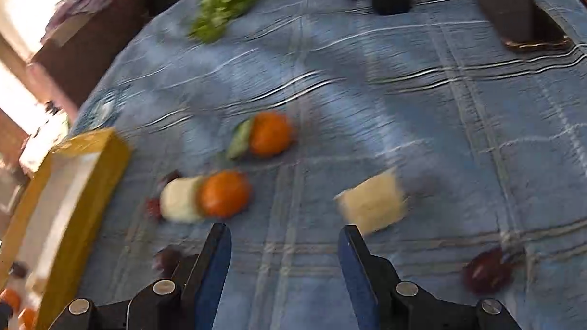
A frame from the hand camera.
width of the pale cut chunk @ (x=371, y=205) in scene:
3.7 cm.
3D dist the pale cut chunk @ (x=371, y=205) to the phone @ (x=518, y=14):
26.7 cm.
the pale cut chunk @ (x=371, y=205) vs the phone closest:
The pale cut chunk.
